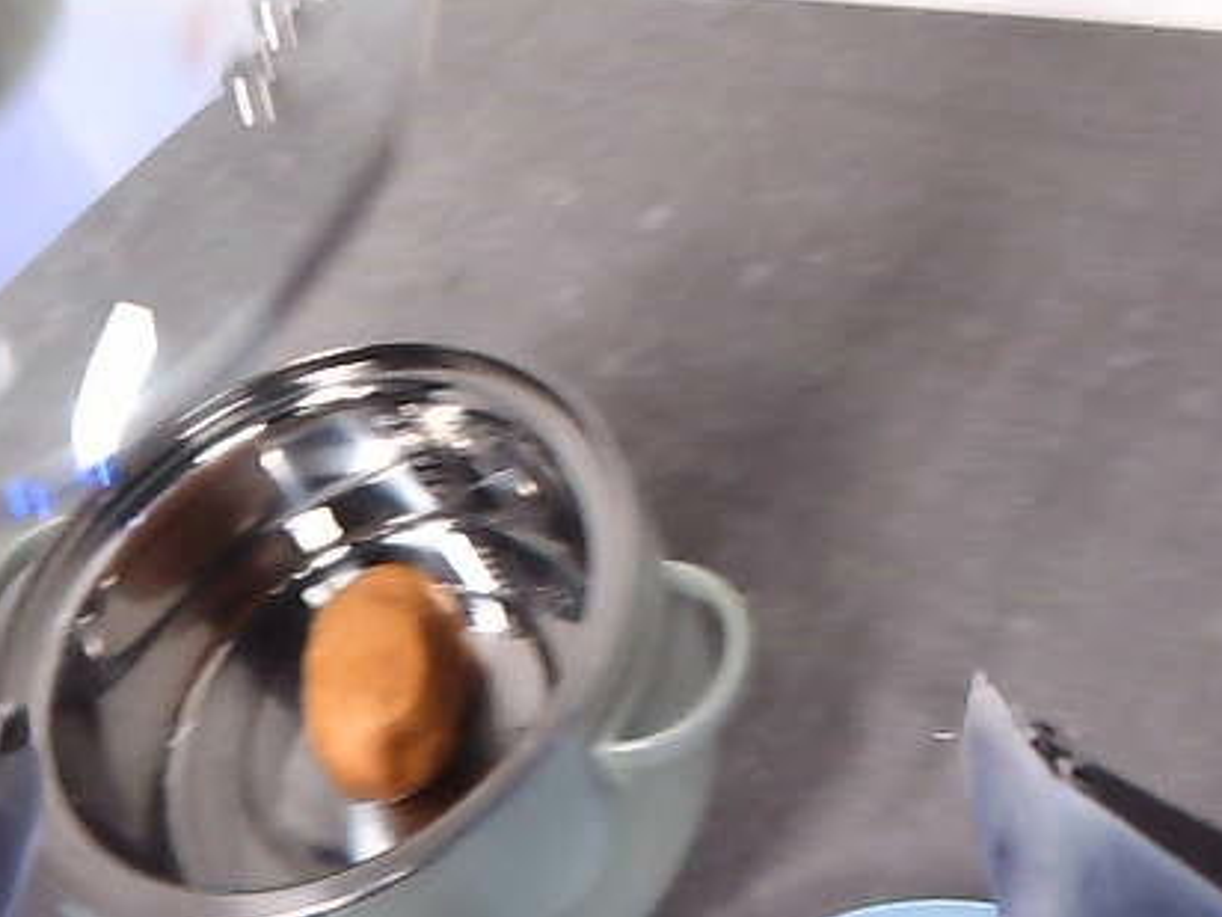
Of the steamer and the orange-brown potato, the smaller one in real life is the orange-brown potato.
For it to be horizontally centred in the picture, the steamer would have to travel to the right.
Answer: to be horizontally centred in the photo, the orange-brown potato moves right.
